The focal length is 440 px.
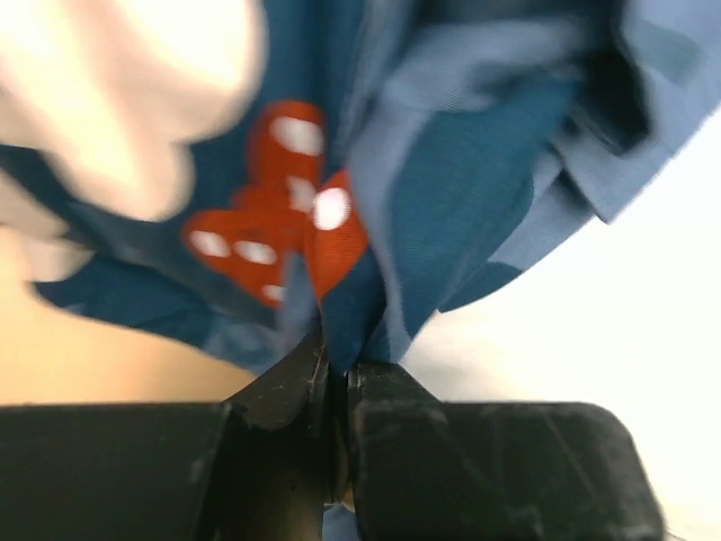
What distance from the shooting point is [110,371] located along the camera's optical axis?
0.872 feet

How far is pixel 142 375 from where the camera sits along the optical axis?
272 millimetres

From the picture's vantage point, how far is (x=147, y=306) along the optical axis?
0.243m

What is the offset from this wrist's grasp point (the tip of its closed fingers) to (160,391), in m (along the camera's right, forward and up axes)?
(-0.121, 0.125, -0.056)

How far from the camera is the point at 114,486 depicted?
31mm

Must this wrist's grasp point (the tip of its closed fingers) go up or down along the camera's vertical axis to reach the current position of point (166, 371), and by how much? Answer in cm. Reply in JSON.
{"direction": "down", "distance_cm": 4.3}

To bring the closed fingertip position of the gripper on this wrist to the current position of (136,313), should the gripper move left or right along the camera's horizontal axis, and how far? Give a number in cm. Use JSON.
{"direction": "left", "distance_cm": 12.0}

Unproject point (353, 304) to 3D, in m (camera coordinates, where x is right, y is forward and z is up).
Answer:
(-0.002, 0.100, -0.006)

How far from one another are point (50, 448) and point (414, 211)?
74 mm

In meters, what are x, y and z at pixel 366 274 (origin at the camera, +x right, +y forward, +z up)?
(0.001, 0.098, 0.001)

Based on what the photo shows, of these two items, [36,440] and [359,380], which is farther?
[359,380]

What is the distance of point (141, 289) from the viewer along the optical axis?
24.2cm

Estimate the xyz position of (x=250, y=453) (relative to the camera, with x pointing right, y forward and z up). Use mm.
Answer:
(-12, 45, -18)

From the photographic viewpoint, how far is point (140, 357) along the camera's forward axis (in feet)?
0.894

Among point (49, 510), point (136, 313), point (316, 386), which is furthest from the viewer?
point (136, 313)

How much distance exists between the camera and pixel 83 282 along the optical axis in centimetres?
24.2

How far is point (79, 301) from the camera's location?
24.3 centimetres

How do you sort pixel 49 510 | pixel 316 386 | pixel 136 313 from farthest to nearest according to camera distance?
pixel 136 313 → pixel 316 386 → pixel 49 510

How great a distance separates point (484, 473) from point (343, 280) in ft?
0.229

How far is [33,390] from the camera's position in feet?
0.823

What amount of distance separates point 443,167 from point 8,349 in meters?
0.277

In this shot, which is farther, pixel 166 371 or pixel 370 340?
pixel 166 371

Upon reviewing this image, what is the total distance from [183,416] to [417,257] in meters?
0.066

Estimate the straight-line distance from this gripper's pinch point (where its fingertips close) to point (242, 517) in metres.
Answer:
0.105

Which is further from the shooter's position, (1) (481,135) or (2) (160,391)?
(2) (160,391)
